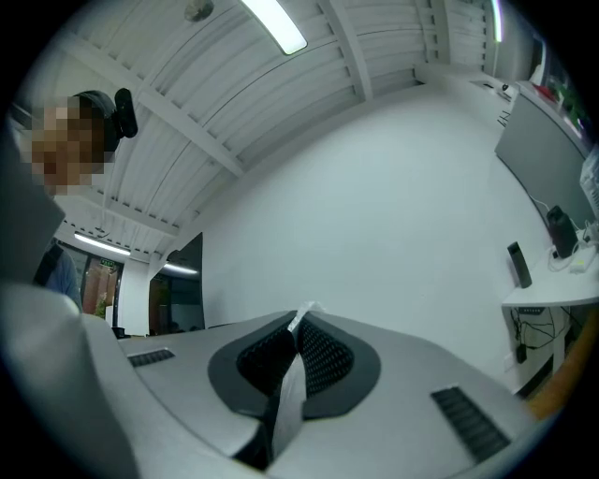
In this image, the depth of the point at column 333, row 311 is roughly sixty-seven centimetres.
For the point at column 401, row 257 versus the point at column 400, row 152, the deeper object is the point at column 400, row 152.
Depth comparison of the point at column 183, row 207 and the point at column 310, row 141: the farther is the point at column 183, row 207.
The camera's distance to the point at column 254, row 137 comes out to one hundred thirty-two centimetres.
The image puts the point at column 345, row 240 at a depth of seventy-seven centimetres.
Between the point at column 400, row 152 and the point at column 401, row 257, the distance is seventy-two centimetres.
